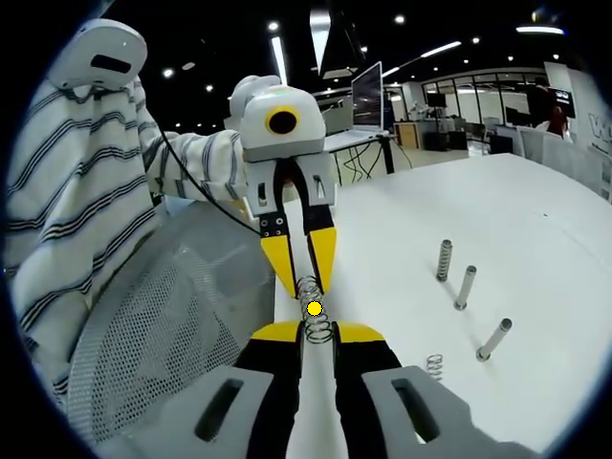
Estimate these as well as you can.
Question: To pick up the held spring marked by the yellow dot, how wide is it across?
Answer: 15 millimeters

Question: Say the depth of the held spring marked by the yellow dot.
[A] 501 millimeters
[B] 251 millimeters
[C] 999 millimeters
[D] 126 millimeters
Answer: D

